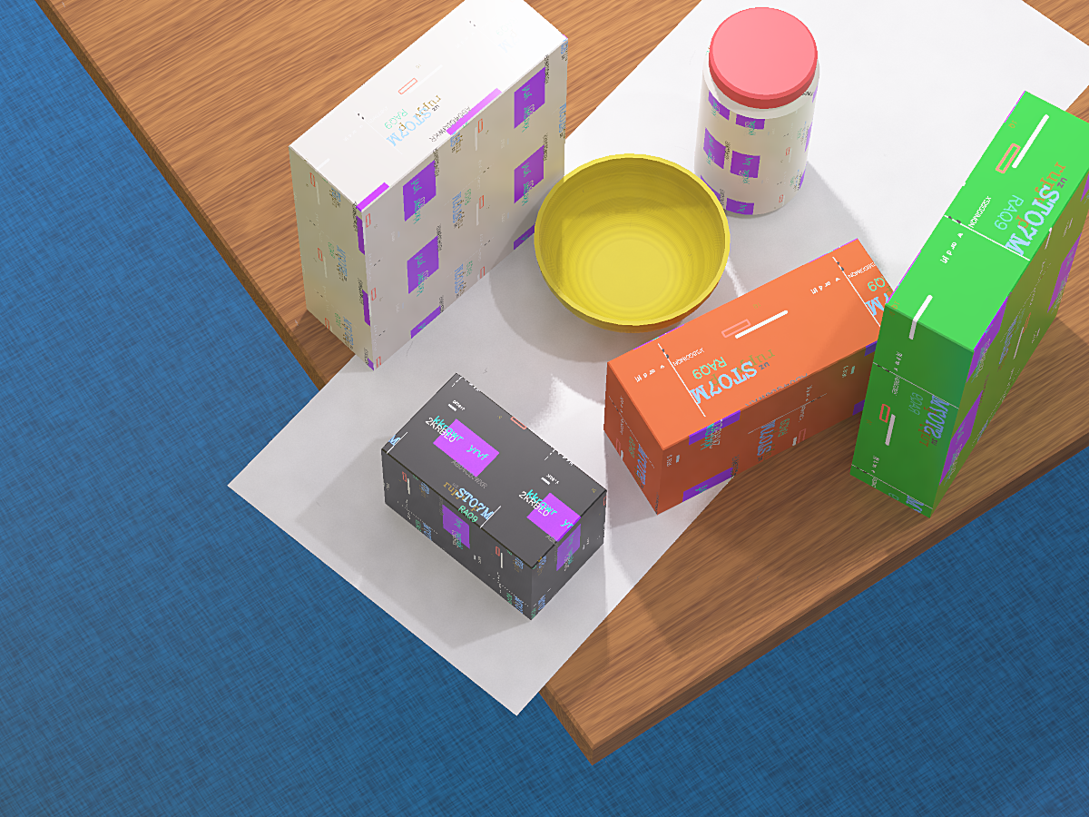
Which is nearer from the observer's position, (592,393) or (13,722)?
(592,393)

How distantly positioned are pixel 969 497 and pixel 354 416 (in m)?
0.380

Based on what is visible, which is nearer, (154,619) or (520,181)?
(520,181)

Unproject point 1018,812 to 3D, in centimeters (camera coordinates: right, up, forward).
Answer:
(40.9, -34.9, 299.8)

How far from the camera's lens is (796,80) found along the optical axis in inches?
81.92

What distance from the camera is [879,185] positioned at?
2.215 metres

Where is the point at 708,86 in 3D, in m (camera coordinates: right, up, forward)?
(0.099, 0.195, 2.101)

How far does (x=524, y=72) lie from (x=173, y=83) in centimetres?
32.4

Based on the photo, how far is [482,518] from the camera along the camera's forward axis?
6.639 feet

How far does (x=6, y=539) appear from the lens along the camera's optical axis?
3.103 meters

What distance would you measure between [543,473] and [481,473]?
0.119ft

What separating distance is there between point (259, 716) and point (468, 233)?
1010 mm

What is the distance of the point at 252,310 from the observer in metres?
3.207

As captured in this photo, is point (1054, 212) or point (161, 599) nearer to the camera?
point (1054, 212)

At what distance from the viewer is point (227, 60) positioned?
225.2 cm

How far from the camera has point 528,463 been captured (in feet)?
6.692

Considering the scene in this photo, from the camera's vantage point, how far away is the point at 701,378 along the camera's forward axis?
2.049 meters
